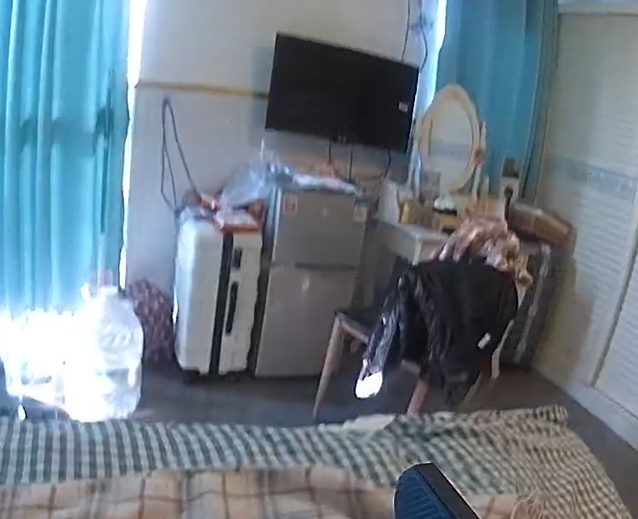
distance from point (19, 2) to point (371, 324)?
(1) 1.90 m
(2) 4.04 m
(1) 1.90 m
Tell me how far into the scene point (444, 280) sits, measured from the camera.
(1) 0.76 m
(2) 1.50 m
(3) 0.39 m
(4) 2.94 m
(2) 1.50 m
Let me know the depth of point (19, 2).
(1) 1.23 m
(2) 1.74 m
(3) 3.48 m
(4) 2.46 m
(2) 1.74 m
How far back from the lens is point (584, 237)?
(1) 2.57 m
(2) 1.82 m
(1) 2.57 m
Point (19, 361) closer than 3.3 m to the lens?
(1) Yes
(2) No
(1) Yes
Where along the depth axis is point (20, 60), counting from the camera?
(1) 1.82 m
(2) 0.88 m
(1) 1.82 m
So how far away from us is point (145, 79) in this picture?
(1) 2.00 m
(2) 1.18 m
(1) 2.00 m
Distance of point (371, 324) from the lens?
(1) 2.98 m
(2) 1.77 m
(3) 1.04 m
(2) 1.77 m
